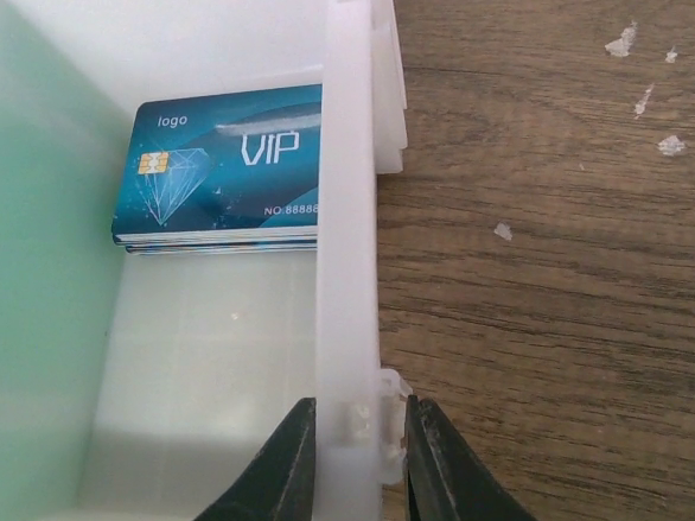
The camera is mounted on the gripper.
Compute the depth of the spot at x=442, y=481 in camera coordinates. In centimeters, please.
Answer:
6.2
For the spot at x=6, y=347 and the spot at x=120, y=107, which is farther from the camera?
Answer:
spot at x=120, y=107
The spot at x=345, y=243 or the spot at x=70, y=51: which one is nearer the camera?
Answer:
spot at x=345, y=243
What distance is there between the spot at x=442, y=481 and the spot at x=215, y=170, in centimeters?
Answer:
12.6
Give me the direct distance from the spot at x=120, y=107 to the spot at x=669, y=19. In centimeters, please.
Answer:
20.6
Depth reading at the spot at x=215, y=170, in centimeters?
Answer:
15.7
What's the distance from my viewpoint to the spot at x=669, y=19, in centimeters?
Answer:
16.7
